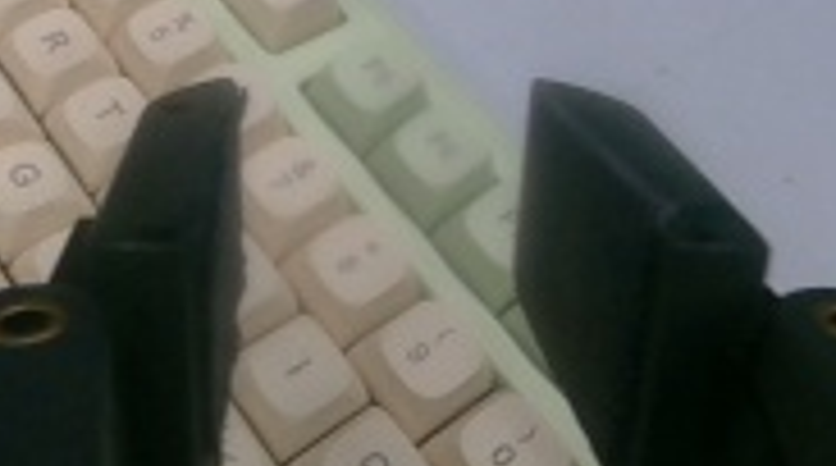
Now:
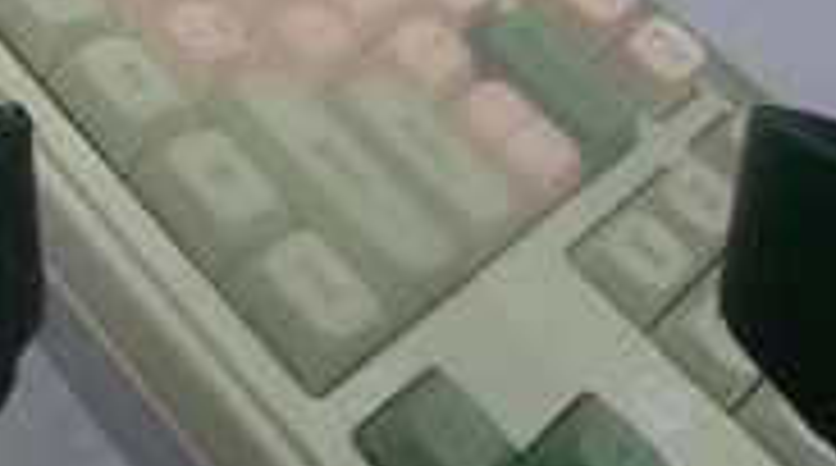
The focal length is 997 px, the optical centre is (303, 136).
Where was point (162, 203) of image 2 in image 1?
out of view
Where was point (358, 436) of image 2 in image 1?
out of view
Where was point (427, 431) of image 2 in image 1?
out of view
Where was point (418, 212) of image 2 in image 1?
out of view
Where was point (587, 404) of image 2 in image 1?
out of view
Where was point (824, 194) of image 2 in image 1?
on the gripper
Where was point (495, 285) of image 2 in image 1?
out of view
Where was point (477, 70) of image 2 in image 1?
out of view
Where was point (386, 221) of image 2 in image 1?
out of view
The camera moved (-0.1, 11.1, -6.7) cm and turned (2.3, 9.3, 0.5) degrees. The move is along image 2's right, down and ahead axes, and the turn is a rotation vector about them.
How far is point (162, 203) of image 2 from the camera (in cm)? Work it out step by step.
Match in image 1: out of view, so can't triangulate
Depth by eye ~ 15.8 cm
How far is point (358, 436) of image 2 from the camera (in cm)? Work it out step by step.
Match in image 1: out of view, so can't triangulate
Depth by eye ~ 14.6 cm
